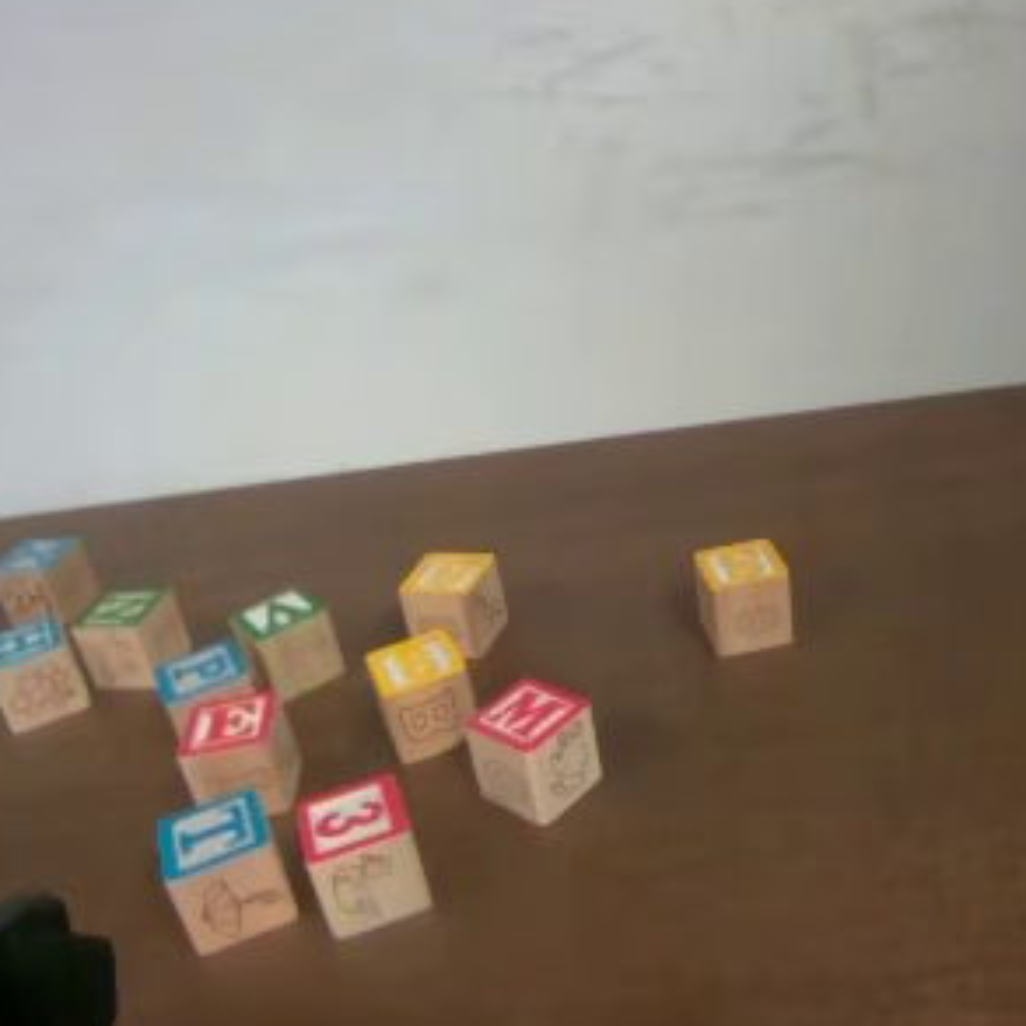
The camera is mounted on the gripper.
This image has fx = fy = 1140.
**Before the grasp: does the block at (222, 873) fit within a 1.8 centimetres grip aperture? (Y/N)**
N

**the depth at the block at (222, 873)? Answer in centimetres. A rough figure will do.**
32 centimetres

